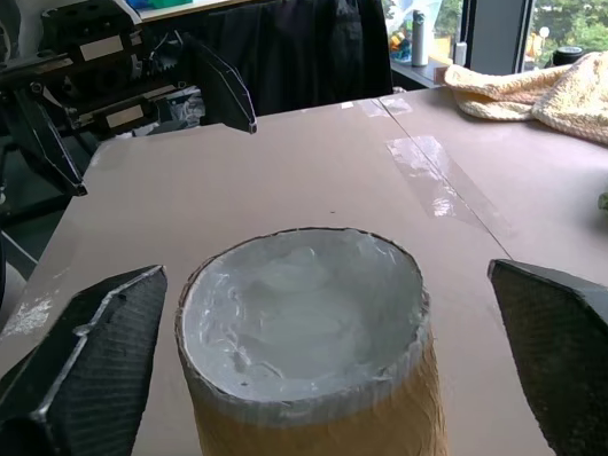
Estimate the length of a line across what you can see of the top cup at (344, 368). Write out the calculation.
True size: about 4.9 cm
Edge pixels: (189, 389), (435, 357)
Size in the image = sqrt((435 - 189)^2 + (389 - 357)^2) = 248 px
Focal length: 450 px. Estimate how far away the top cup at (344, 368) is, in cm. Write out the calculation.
Depth = focal length * true size / size in the image = 450 * 4.9 / 248 = 8.9 cm
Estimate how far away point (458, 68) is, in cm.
60.3
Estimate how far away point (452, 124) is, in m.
0.535
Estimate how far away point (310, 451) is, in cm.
8.2
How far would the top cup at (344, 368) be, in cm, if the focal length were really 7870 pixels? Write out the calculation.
Depth = focal length * true size / size in the image = 7870 * 4.9 / 248 = 155.5 cm
